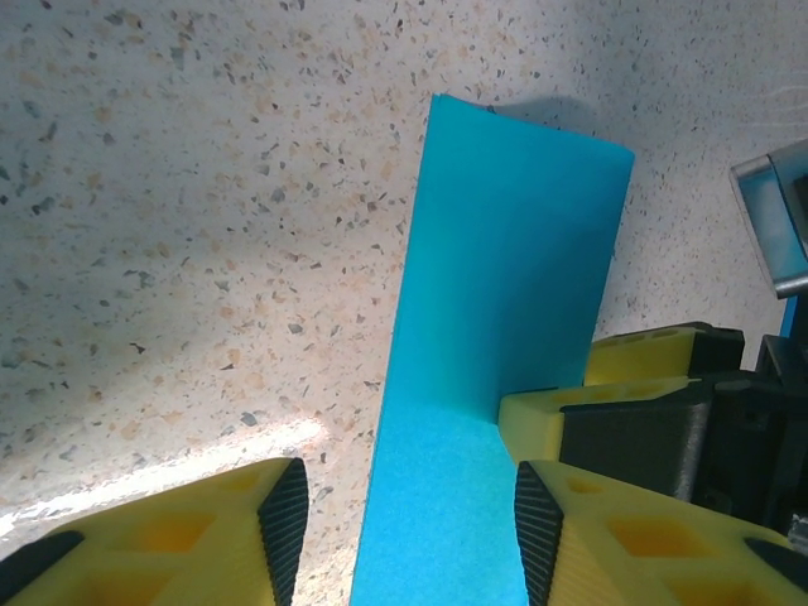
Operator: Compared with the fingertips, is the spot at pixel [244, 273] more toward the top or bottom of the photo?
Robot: top
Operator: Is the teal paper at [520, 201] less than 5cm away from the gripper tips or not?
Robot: no
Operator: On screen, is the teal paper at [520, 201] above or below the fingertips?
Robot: above
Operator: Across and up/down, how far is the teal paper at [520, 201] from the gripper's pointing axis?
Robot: right by 3.8cm, up by 2.6cm
